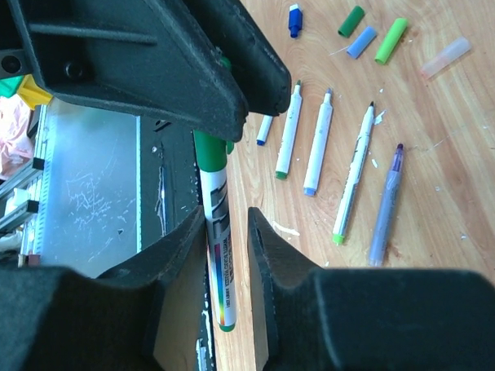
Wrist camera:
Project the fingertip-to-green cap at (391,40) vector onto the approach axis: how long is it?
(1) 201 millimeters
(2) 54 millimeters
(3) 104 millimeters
(1) 201 millimeters
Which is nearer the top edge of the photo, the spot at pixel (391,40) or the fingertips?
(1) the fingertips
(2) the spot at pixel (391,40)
(2) the spot at pixel (391,40)
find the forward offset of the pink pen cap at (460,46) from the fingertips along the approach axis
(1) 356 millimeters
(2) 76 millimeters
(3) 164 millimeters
(3) 164 millimeters
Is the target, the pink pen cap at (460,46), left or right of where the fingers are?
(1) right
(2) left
(1) right
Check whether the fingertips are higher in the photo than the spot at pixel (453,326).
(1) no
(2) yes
(2) yes
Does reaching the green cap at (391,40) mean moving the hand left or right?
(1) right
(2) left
(1) right
